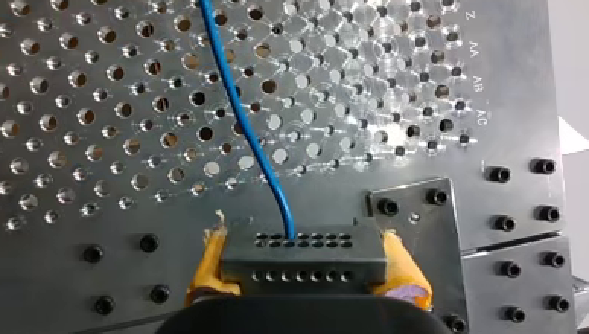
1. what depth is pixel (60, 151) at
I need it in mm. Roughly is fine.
251
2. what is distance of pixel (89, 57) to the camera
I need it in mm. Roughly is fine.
250
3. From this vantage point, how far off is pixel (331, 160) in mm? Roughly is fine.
269
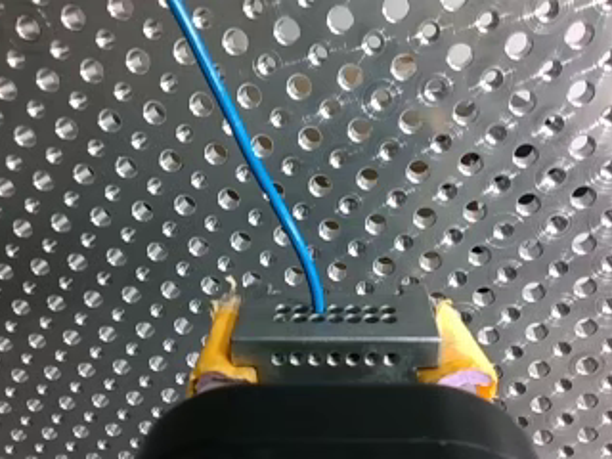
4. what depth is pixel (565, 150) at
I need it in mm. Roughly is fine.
214
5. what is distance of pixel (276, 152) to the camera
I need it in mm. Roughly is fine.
233
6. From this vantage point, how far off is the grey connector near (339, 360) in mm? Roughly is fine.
113
